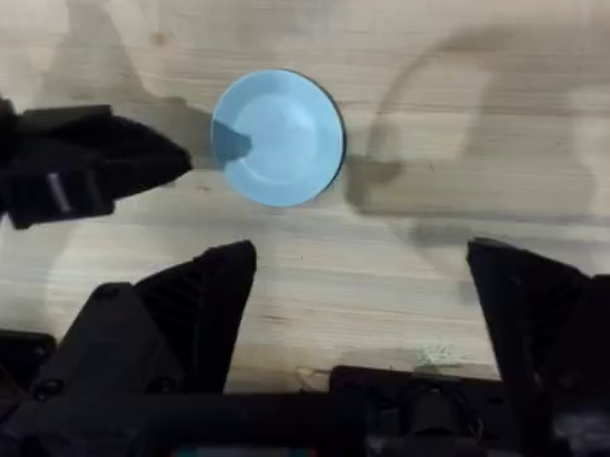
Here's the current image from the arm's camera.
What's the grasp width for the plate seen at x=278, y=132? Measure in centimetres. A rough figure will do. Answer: 12 cm
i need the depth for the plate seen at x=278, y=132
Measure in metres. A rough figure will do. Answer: 0.39 m
